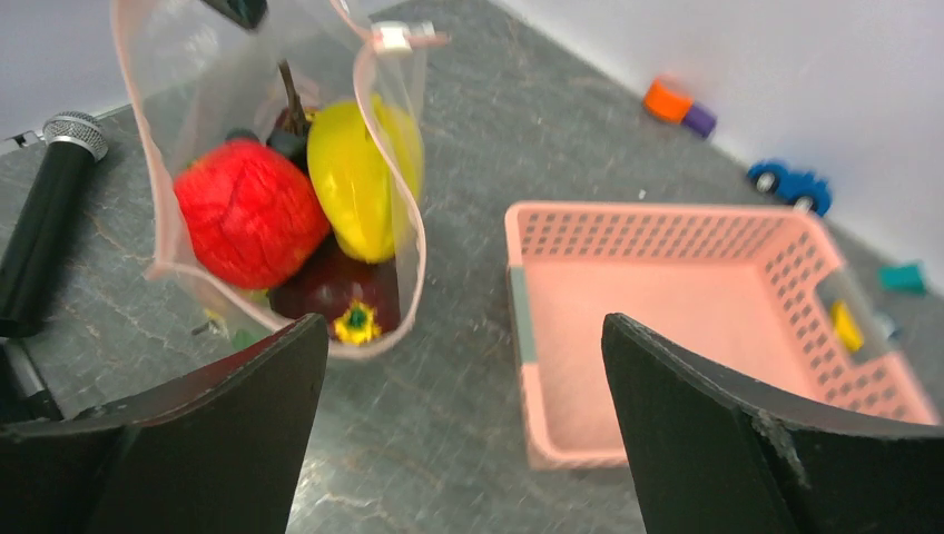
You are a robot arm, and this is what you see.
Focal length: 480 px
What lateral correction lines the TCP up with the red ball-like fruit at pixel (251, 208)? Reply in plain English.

The lateral move that lines the hand up with the red ball-like fruit at pixel (251, 208) is 3.6 in to the left.

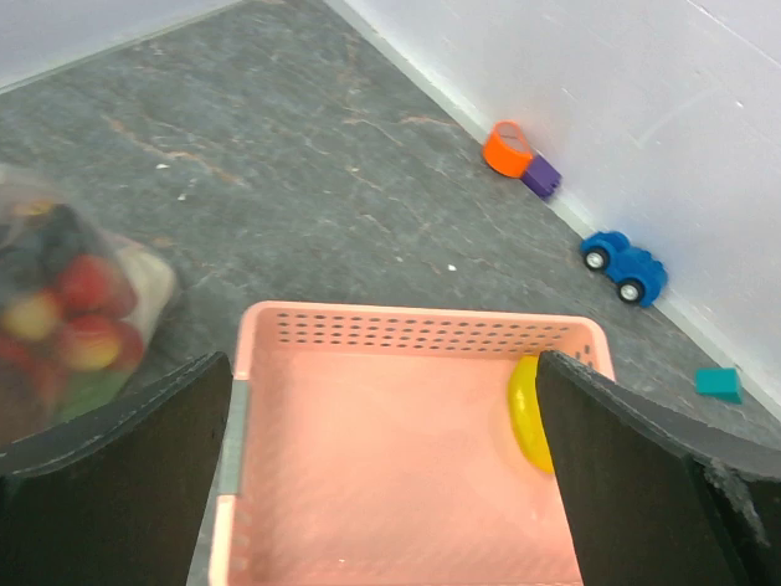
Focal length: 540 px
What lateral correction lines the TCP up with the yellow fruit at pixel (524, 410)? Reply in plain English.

The lateral move that lines the hand up with the yellow fruit at pixel (524, 410) is 4.5 in to the right.

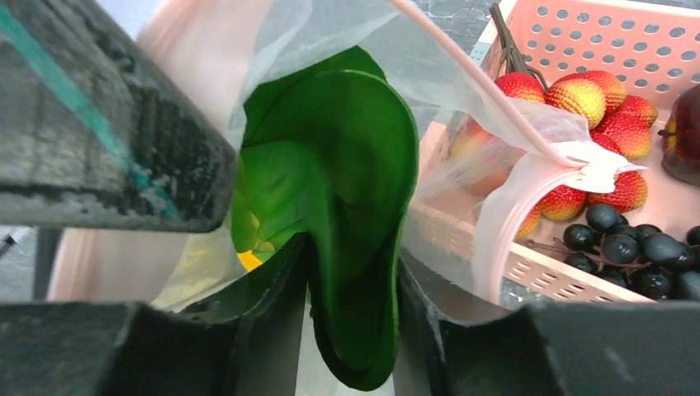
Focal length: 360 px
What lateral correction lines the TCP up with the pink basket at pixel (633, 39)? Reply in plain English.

The lateral move that lines the hand up with the pink basket at pixel (633, 39) is 8.4 in to the right.

